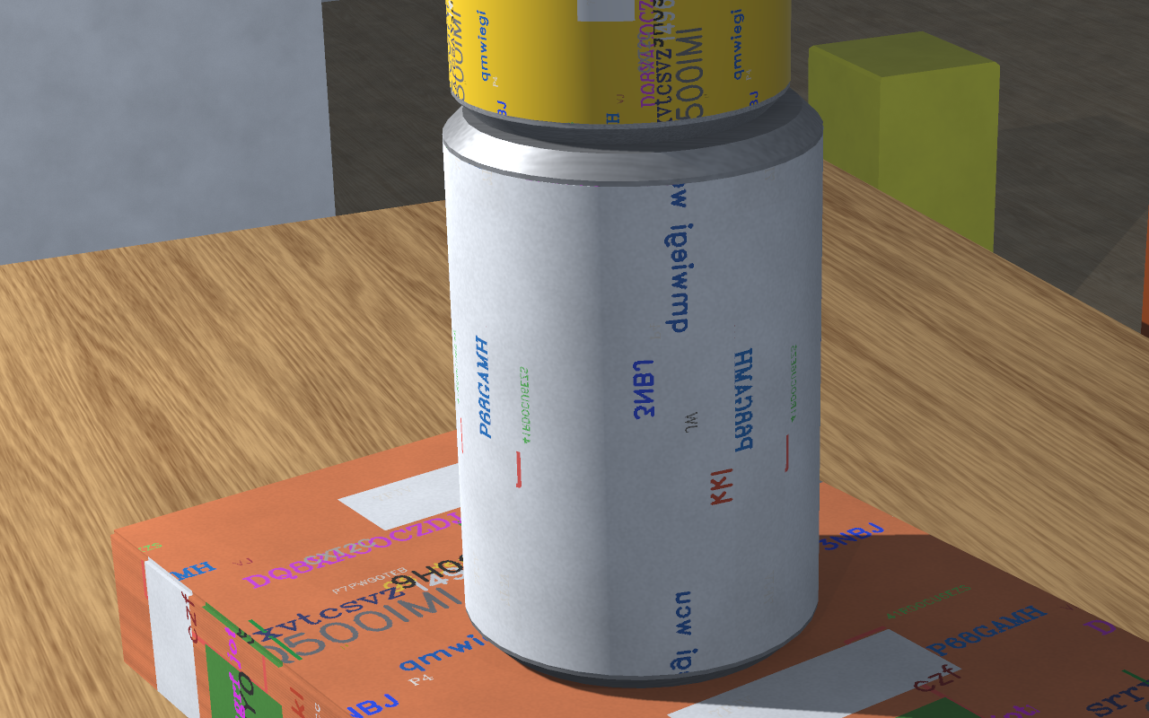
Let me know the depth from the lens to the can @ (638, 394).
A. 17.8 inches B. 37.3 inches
A. 17.8 inches
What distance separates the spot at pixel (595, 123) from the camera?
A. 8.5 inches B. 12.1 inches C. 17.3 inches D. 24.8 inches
C. 17.3 inches
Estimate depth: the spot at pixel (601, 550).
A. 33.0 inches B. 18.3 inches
B. 18.3 inches
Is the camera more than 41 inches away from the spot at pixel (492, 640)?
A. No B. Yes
A. No
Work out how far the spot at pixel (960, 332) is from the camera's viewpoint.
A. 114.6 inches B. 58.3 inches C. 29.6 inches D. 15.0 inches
C. 29.6 inches
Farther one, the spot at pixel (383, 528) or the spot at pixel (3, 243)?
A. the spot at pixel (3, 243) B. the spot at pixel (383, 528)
A. the spot at pixel (3, 243)
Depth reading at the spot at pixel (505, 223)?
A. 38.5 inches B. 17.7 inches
B. 17.7 inches
